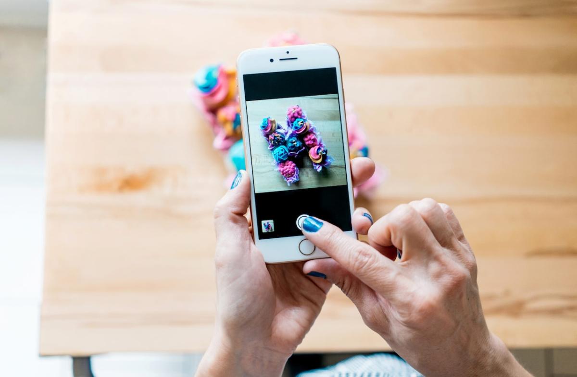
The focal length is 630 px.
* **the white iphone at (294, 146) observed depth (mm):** 393
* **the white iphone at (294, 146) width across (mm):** 65
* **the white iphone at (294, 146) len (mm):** 136
